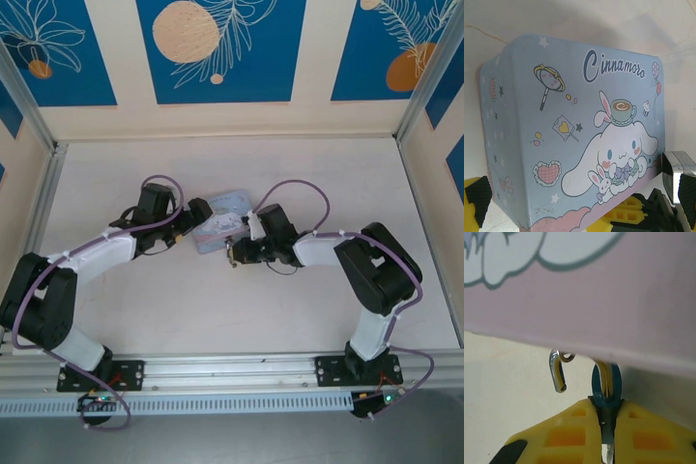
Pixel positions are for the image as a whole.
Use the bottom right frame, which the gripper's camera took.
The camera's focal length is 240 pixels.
**Calculate the gripper-frame translation, excluding approach, that aligns the gripper with the padlock at 606,384.**
Approximately 0.0 in to the left and 0.6 in up.

**Estimate how far from the lens the padlock at 606,384 is.**
3.4 in.

